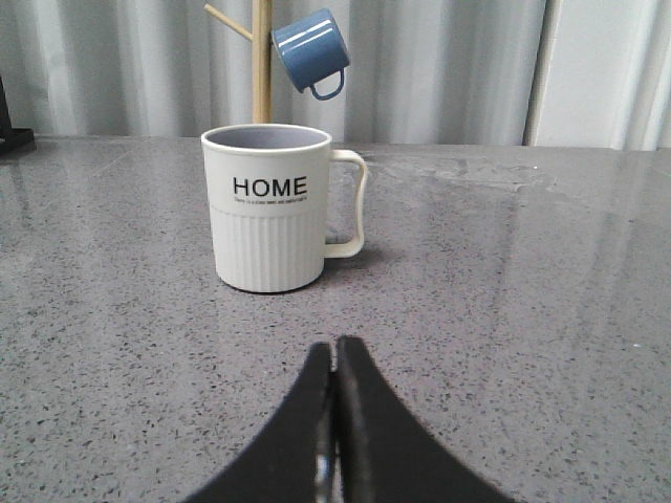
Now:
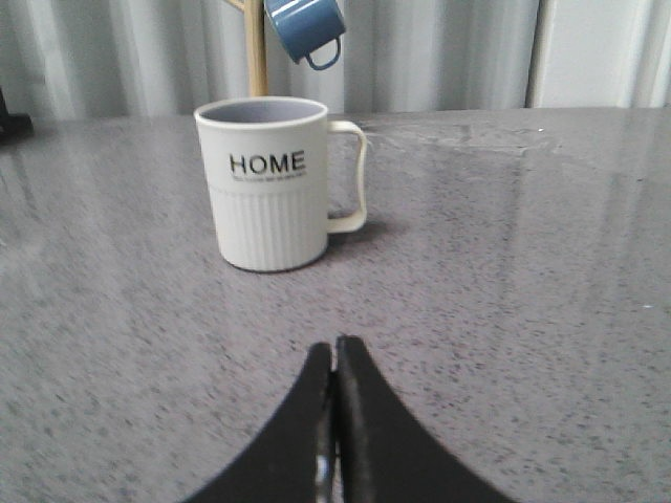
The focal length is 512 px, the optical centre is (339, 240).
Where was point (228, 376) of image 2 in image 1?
[216, 395]
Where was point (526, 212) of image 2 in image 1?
[520, 246]
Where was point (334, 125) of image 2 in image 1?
[336, 153]
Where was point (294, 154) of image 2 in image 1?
[296, 180]
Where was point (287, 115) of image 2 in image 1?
[292, 142]
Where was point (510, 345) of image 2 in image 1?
[500, 376]
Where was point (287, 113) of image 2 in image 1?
[292, 140]
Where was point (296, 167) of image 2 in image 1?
[297, 192]
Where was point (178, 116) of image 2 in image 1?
[180, 138]
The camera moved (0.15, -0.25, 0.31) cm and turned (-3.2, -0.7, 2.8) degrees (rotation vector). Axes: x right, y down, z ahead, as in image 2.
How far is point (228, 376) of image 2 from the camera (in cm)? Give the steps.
Match in image 1: (216, 395)
Lens distortion: small
Corrected for the turn = (216, 395) rotated by (3.2, 0.7, -2.8) degrees = (231, 369)
Parallax in y = 369 - 376 = -7 px, too small to triangulate
Estimated depth ≈ 24.0 cm
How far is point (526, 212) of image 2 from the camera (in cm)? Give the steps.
Match in image 1: (520, 246)
Lens distortion: small
Corrected for the turn = (520, 246) rotated by (3.2, 0.7, -2.8) degrees = (527, 208)
Parallax in y = 208 - 212 = -4 px, too small to triangulate
Estimated depth ≈ 40.4 cm
